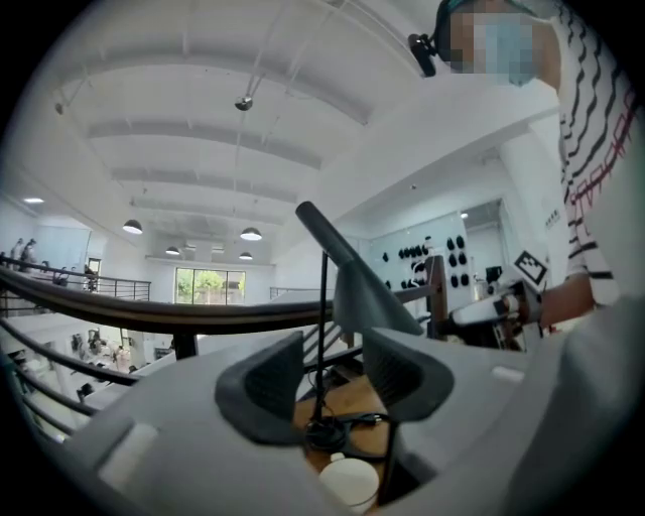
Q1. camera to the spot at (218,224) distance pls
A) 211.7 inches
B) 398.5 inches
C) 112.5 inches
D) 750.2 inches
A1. A

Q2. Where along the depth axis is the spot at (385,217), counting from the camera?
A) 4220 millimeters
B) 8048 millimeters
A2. A

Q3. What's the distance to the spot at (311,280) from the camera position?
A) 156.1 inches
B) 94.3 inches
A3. A

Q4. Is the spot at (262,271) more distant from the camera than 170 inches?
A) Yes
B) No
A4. A

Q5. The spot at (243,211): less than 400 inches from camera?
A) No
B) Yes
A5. B

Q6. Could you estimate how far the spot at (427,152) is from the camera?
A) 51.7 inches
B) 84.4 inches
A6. A

